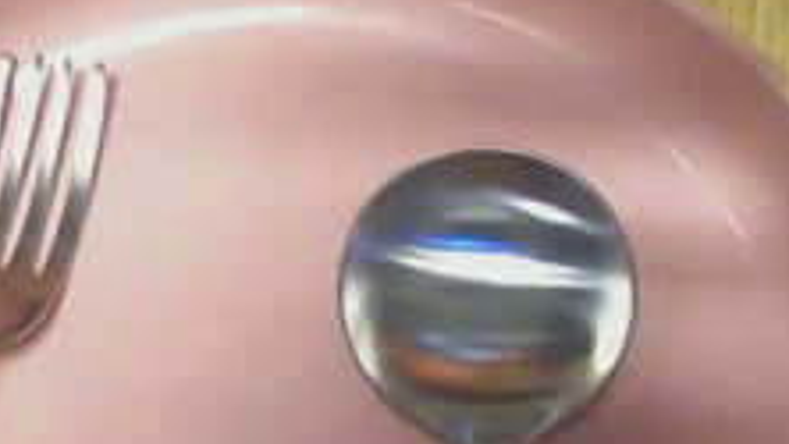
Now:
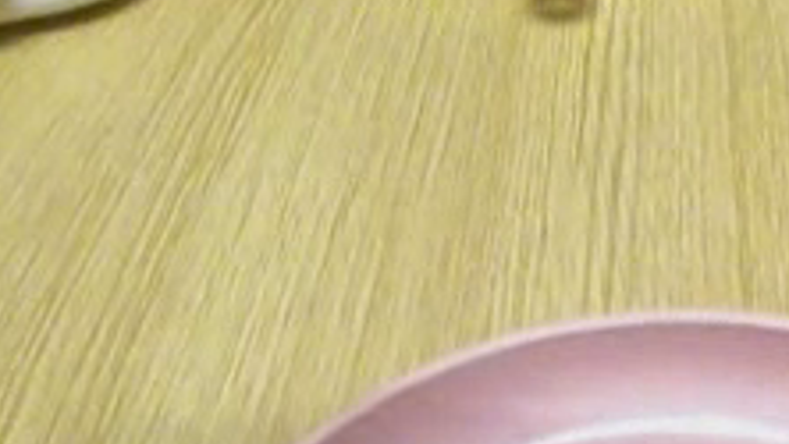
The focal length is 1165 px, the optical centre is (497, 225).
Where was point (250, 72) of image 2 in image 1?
out of view
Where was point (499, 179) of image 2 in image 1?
out of view
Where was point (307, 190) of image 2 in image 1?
out of view
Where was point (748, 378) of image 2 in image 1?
out of view
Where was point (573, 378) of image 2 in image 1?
out of view
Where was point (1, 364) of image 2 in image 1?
out of view
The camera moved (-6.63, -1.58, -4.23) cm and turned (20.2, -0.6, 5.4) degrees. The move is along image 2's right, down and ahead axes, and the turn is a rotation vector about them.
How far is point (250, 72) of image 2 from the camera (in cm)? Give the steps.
Match in image 1: out of view, so can't triangulate
Estimated depth ≈ 37.7 cm
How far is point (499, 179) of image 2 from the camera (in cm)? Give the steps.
Match in image 1: out of view, so can't triangulate
Estimated depth ≈ 32.8 cm
